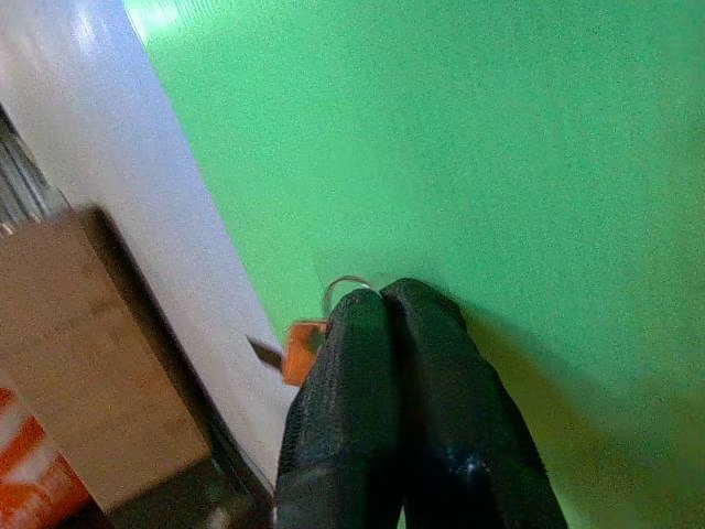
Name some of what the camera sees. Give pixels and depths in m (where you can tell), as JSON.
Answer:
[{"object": "silver key ring", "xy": [343, 288]}, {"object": "orange tag", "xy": [301, 335], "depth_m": 0.122}]

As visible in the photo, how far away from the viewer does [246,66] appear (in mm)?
108

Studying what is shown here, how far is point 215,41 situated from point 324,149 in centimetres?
4.5

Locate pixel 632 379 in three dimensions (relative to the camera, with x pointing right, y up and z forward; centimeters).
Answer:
(4.5, -1.9, 7.0)

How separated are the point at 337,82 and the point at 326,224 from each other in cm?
3.7

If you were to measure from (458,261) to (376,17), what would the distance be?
4.5 cm

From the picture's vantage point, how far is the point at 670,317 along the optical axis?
6.1 centimetres

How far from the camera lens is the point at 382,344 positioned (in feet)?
0.247

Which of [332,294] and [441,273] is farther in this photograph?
[332,294]

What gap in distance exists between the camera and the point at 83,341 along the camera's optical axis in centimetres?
59.1

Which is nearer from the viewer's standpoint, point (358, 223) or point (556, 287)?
point (556, 287)

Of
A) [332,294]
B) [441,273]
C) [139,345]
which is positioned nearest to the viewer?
[441,273]

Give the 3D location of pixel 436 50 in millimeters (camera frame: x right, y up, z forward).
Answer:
(14, 33, 68)

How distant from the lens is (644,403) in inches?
2.78

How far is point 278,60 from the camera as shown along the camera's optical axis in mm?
97

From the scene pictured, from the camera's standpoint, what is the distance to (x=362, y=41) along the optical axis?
0.078m

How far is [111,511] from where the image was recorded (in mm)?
650

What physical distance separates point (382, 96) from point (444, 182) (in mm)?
19
